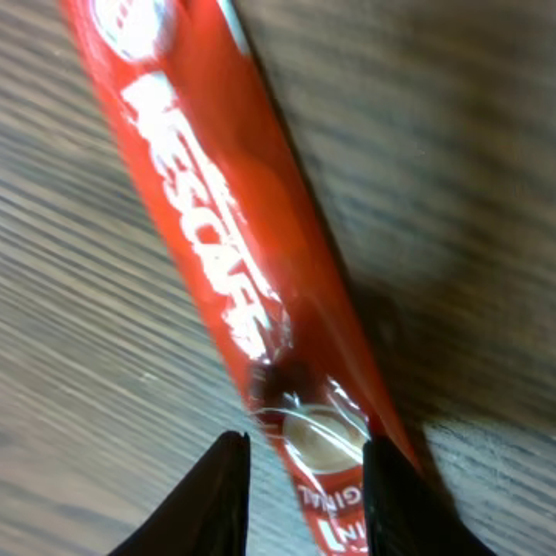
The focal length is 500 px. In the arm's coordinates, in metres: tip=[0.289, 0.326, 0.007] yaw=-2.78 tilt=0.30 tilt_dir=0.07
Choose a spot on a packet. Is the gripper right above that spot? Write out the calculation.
Packet: pixel (166, 47)
Spot straight below the gripper: (319, 437)
Offset right in the image ≈ -0.026 m
Offset up in the image ≈ 0.072 m
Image right, in the arm's axes = (cos(yaw), sin(yaw)) = (cos(-2.78), sin(-2.78)) = (-0.935, -0.354)
Image up, in the arm's axes = (-sin(yaw), cos(yaw)) = (0.354, -0.935)
Move = offset right × image right + offset up × image up = -0.026 × (-0.935, -0.354) + 0.072 × (0.354, -0.935) = (0.050, -0.058) m
Target = tip + move = (0.289, 0.326) + (0.050, -0.058) = (0.339, 0.268) m
Distance to move = √(0.050² + (-0.058)²) = 0.077 m
Lined up (within 0.02 m)? 0.077 ≥ 0.02, so no
